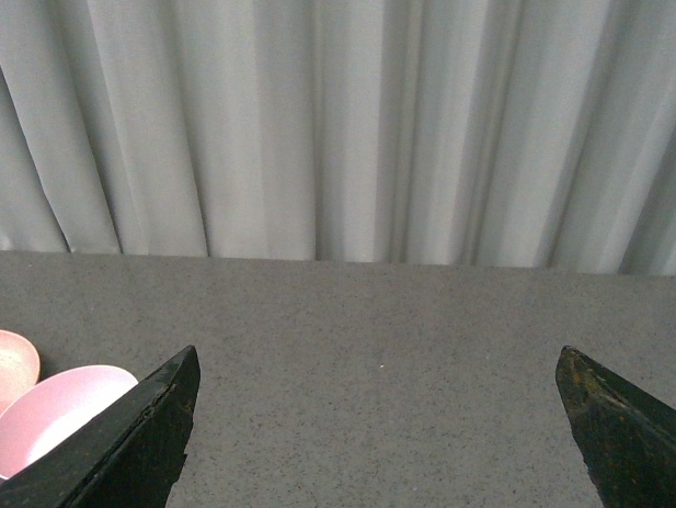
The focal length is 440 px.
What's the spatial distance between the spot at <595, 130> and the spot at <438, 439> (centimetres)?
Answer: ~51.0 centimetres
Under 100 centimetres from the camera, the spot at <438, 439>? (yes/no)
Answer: yes
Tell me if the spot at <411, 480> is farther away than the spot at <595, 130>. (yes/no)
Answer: no
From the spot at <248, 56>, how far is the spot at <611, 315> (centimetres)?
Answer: ~59.0 centimetres
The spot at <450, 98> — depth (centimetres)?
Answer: ~58.9 centimetres
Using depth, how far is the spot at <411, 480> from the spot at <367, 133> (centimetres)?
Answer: ~42.7 centimetres
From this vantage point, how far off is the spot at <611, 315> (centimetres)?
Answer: ~59.2 centimetres
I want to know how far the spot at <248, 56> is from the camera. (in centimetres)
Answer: ~54.6 centimetres
